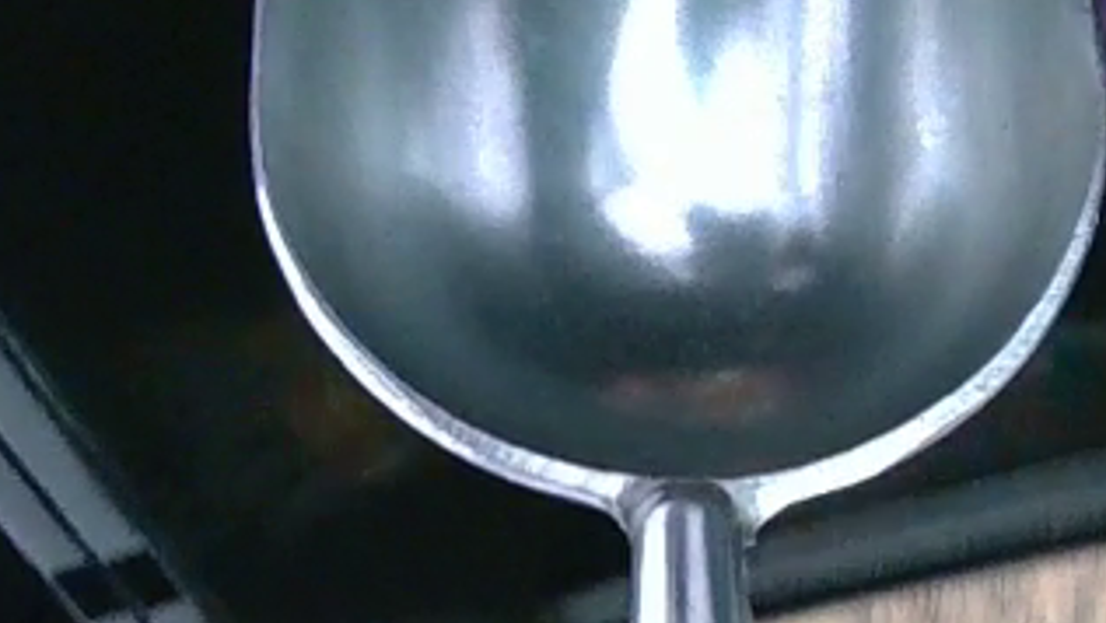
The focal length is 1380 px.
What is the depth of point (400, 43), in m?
0.098
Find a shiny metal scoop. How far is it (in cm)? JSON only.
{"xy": [680, 82], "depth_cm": 10.0}
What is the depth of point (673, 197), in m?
0.099
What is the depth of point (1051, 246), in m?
0.088
